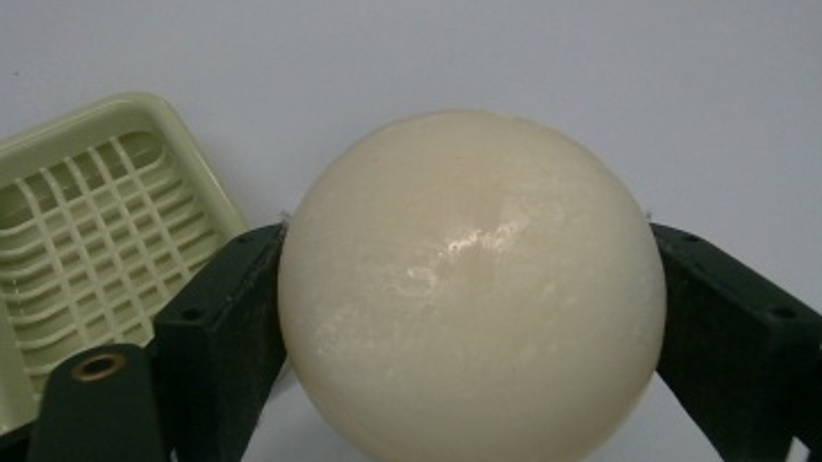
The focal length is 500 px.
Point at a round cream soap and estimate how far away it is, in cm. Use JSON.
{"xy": [472, 278], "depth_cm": 7.0}
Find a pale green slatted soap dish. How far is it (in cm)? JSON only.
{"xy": [83, 217], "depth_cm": 18.0}
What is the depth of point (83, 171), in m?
0.19
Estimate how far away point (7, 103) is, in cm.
23.2
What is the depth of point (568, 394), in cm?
6.8
